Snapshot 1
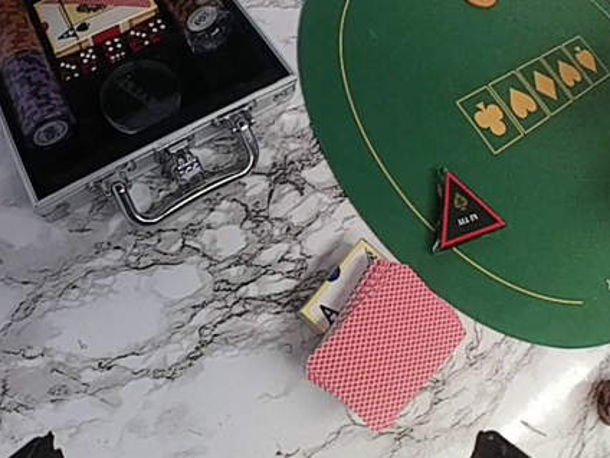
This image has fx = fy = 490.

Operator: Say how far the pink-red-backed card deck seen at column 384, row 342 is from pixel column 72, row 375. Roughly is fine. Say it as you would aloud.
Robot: Two hundred one millimetres
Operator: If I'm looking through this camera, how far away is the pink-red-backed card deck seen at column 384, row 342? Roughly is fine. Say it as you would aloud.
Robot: Two hundred eighty-eight millimetres
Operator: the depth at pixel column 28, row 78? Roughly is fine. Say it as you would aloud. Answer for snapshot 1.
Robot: Two hundred ninety-one millimetres
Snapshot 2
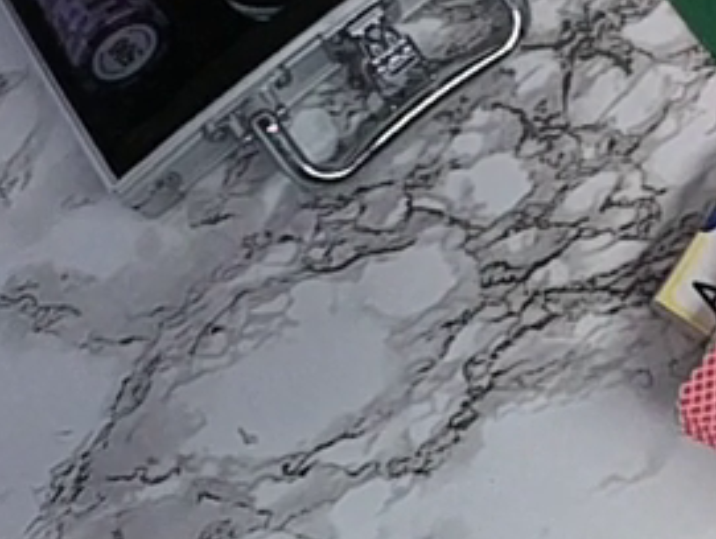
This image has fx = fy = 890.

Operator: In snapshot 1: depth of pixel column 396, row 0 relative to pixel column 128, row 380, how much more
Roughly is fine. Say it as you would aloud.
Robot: One hundred thirty-six millimetres
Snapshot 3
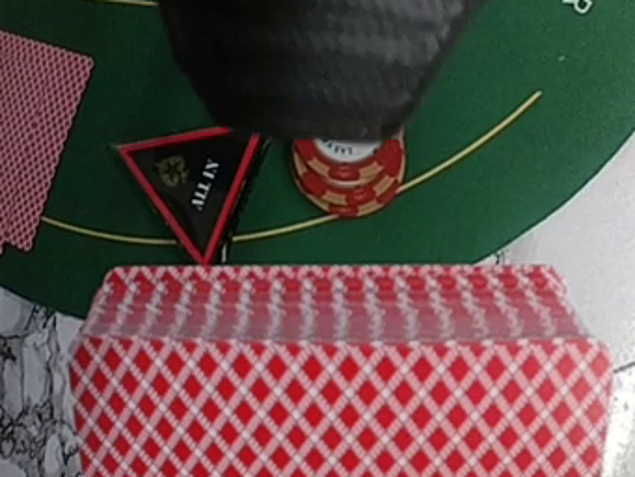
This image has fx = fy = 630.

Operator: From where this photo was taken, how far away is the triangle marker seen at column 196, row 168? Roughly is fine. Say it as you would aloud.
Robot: Two hundred thirty-three millimetres
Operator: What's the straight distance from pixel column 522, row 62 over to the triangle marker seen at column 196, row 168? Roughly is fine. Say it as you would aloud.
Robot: One hundred thirty-one millimetres
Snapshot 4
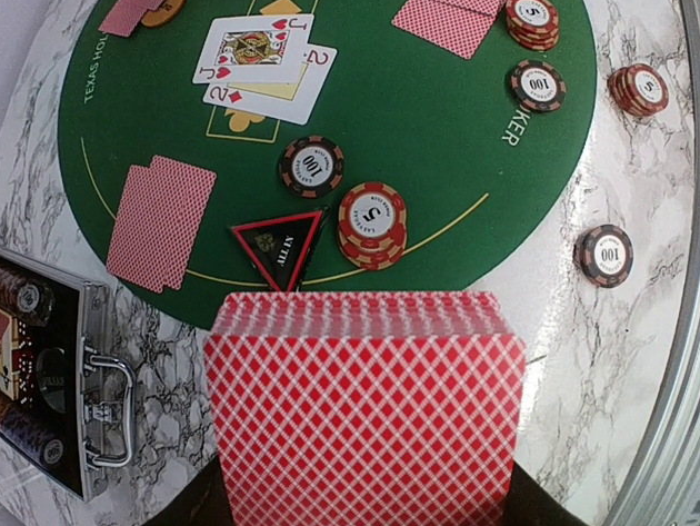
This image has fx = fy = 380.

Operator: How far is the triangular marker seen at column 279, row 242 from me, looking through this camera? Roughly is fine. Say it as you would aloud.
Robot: Two hundred thirty millimetres
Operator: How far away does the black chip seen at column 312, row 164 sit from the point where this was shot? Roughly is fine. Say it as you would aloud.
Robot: Two hundred twenty-eight millimetres
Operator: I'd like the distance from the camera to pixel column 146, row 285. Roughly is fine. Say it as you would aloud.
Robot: Two hundred fifty-five millimetres
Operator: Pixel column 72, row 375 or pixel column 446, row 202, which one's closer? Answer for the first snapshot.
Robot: Pixel column 72, row 375
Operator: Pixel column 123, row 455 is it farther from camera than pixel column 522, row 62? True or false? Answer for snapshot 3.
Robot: False
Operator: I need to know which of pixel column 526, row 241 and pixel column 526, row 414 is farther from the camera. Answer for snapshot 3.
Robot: Pixel column 526, row 241
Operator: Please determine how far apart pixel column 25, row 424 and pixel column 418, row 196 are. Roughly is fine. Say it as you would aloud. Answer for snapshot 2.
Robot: One hundred seventy-four millimetres
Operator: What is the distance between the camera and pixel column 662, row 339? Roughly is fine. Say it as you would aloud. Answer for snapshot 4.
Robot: Two hundred three millimetres
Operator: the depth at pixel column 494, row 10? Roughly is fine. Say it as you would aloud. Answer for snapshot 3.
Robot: Two hundred twenty-seven millimetres
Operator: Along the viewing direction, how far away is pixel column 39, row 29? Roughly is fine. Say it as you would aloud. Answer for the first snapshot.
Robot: Three hundred twenty-five millimetres
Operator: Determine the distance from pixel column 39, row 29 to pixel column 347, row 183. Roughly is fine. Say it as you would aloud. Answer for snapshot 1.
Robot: Two hundred seventy-four millimetres
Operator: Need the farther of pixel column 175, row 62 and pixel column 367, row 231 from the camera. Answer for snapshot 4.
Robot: Pixel column 175, row 62
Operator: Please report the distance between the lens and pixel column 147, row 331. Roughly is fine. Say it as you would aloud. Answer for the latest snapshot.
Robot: Two hundred fifty-eight millimetres
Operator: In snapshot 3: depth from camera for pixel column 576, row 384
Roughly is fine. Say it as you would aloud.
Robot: Sixty-three millimetres
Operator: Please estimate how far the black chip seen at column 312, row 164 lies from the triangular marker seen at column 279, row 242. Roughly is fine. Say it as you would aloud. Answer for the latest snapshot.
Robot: Fifty-three millimetres
